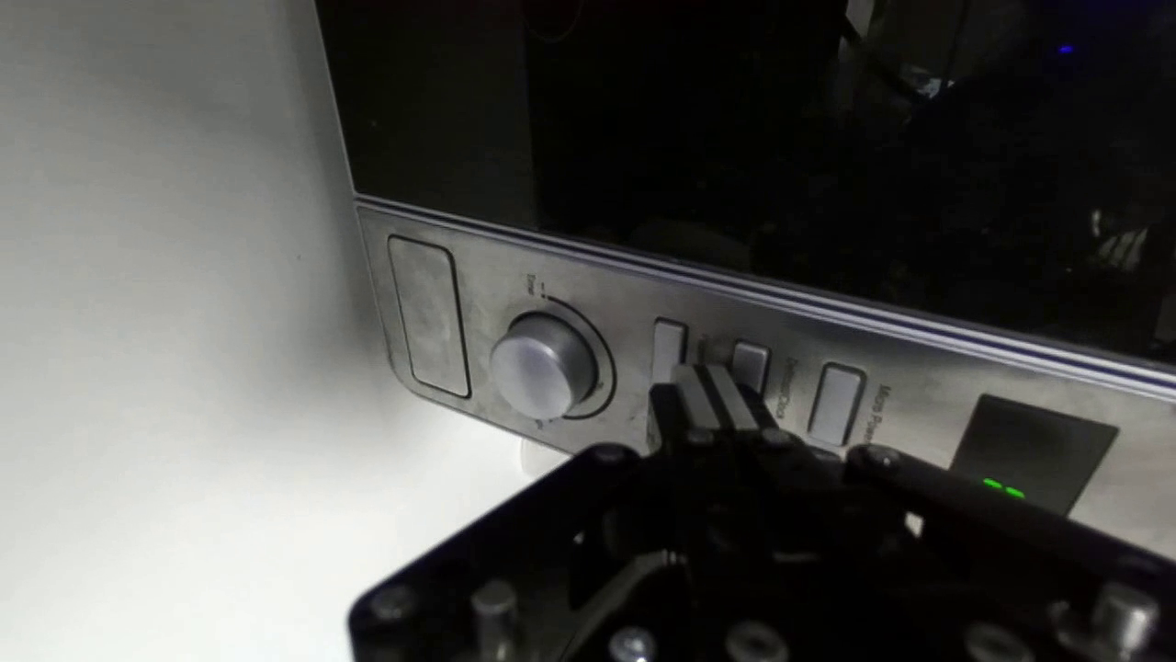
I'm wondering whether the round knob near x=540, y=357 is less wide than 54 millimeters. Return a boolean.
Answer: true
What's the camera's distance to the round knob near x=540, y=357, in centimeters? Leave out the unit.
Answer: 18.5
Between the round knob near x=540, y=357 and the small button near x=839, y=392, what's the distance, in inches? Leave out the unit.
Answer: 3.0
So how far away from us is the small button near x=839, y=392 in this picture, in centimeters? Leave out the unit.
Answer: 15.2
